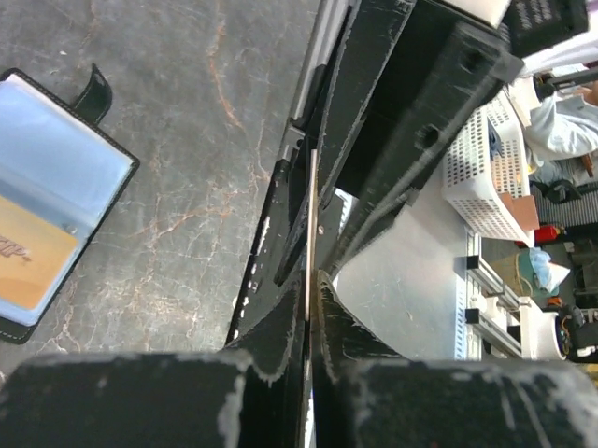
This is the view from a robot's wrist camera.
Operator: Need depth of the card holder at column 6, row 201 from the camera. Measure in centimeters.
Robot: 26.0 cm.
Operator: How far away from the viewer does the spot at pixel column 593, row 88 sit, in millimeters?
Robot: 1518 mm.
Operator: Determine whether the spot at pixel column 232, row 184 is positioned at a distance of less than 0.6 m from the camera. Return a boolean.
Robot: True
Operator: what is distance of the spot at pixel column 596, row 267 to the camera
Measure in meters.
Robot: 5.431 m.
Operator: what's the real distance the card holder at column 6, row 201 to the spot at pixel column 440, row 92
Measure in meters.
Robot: 0.264 m.
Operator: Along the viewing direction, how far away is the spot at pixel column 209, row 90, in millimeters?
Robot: 410 mm.
